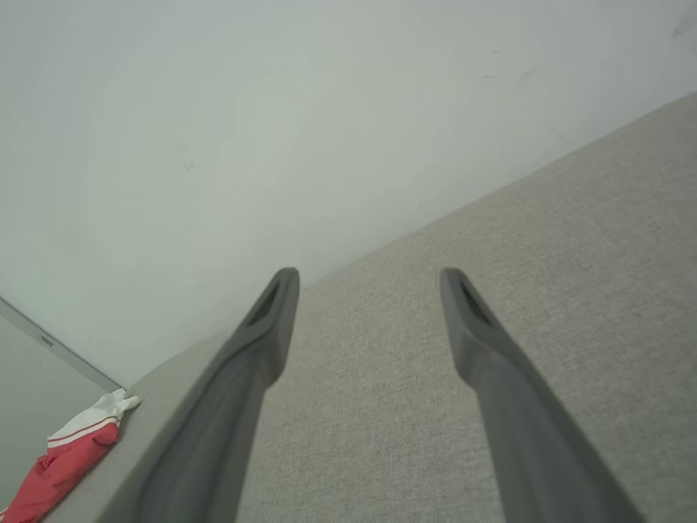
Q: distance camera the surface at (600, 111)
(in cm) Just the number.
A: 49.8
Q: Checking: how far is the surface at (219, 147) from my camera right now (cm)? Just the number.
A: 62.2
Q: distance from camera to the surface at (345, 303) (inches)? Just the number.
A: 16.2
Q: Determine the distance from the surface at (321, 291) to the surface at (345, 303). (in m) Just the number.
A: 0.084
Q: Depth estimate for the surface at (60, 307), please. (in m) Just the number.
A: 0.918
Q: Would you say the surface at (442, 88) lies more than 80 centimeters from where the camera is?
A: No.
